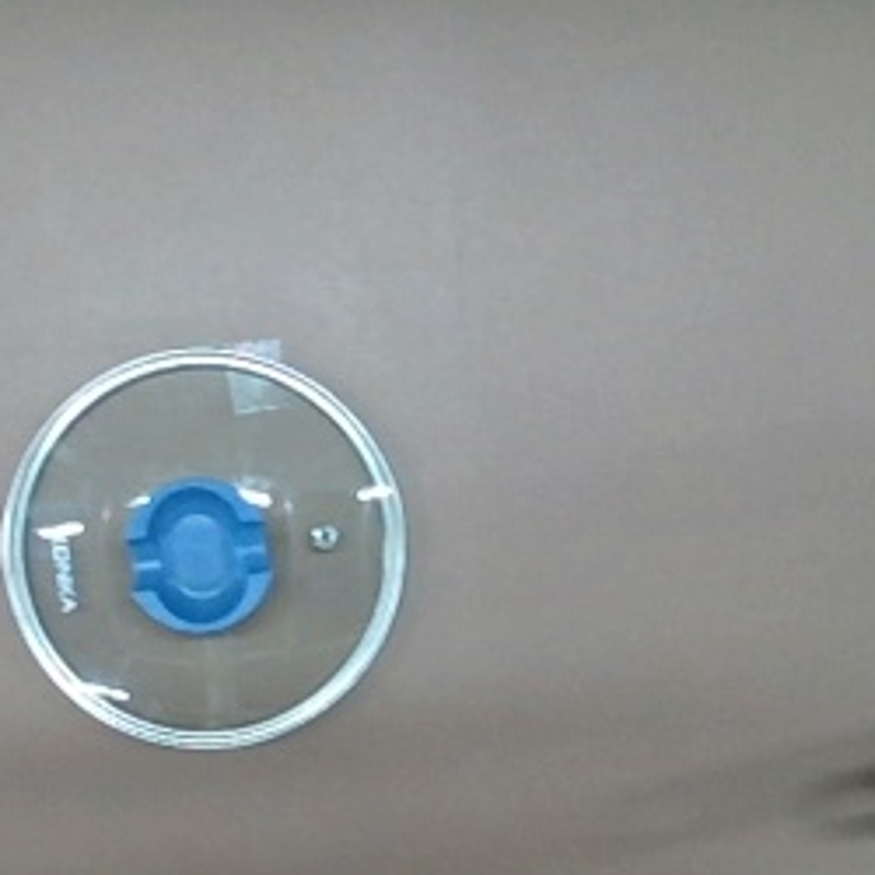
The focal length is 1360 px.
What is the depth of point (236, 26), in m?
0.576
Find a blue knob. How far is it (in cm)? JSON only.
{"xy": [197, 540], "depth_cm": 53.5}
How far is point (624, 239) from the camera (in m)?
0.579
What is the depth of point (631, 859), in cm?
59.3
